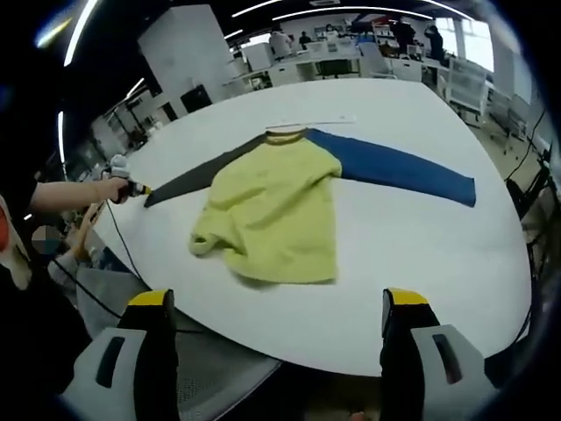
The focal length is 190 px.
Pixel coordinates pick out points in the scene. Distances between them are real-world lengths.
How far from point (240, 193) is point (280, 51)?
12.929 feet

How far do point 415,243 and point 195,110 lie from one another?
10.162 feet

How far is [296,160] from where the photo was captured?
41.4 centimetres

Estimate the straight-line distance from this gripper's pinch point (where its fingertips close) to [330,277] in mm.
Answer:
128

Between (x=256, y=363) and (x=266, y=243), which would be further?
(x=266, y=243)

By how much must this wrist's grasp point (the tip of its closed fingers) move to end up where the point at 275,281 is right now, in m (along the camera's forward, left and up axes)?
(0.128, 0.014, -0.046)

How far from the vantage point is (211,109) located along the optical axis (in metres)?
1.097

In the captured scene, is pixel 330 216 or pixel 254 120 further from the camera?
pixel 254 120

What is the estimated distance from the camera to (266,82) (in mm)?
3227

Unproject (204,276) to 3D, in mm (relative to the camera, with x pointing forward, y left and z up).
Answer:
(296, 128, -117)

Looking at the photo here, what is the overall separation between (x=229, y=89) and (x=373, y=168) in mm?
3002

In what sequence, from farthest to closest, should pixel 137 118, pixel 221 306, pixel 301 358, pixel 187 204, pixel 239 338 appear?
pixel 137 118 → pixel 187 204 → pixel 221 306 → pixel 239 338 → pixel 301 358

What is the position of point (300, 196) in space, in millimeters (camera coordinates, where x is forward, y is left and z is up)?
(328, -40, 26)

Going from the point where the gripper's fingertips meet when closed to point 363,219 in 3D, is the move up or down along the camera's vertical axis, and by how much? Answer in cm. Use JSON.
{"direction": "up", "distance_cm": 4.1}

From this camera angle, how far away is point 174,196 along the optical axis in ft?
1.627

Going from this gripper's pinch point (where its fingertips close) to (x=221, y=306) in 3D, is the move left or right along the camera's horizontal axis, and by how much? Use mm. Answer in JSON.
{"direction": "left", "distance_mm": 99}

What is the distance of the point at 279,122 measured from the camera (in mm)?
589

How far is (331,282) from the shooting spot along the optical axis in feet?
0.761

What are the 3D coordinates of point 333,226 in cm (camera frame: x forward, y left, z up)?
(28.4, -8.8, -2.5)

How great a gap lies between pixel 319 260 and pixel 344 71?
333.0 centimetres

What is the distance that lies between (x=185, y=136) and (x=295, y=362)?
1052mm

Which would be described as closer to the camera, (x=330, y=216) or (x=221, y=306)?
(x=221, y=306)

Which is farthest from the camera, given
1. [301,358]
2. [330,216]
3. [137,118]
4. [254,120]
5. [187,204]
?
[137,118]

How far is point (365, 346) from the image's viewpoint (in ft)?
0.530

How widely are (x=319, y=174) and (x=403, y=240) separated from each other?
194 mm

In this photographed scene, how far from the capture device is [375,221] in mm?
266

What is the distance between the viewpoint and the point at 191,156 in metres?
0.643
